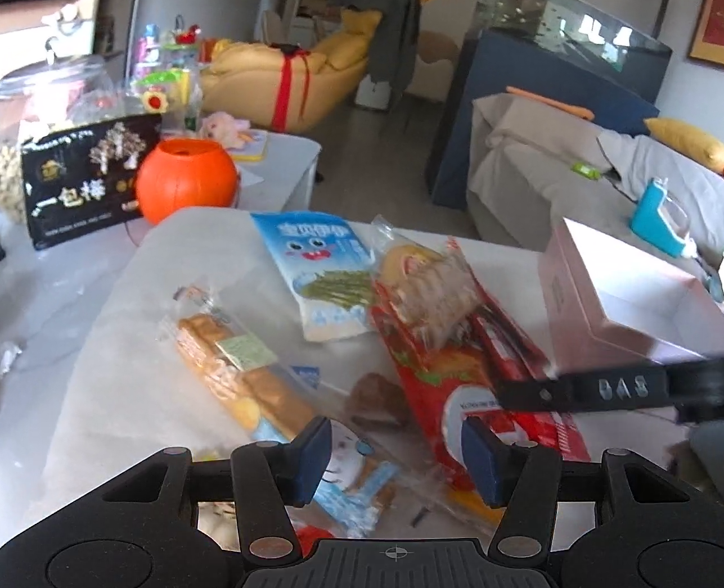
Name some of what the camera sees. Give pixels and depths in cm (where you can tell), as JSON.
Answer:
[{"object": "orange pumpkin pot", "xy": [185, 177], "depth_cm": 51.6}, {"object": "black gift bag", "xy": [86, 177], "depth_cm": 51.3}, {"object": "glass jar", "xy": [27, 121]}, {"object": "covered sofa", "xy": [543, 182], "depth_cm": 120.3}, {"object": "blue-and-white packet", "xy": [318, 270], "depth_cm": 31.0}]

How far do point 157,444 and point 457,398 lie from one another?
0.536ft

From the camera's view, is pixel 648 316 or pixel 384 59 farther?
pixel 384 59

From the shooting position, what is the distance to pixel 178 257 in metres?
0.33

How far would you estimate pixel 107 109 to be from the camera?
53.9 centimetres

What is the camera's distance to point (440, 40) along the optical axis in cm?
262.4

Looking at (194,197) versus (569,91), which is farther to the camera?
(569,91)

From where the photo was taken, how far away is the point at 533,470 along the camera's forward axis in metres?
0.08

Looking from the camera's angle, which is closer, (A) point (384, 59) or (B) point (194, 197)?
(B) point (194, 197)

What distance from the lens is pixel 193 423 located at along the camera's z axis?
0.20 metres

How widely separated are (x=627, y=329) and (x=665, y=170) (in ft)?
5.08

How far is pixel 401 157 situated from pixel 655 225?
1.94 meters

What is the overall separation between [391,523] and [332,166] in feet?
7.33

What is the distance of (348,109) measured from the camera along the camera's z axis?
367.4 centimetres

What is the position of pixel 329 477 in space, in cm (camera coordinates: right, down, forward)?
(-1.4, 7.7, 16.5)

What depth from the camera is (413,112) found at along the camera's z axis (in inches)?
135.92

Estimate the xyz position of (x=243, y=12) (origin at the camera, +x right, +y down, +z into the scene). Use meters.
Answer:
(-1.358, -3.117, 3.761)

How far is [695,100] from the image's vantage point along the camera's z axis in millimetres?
1338
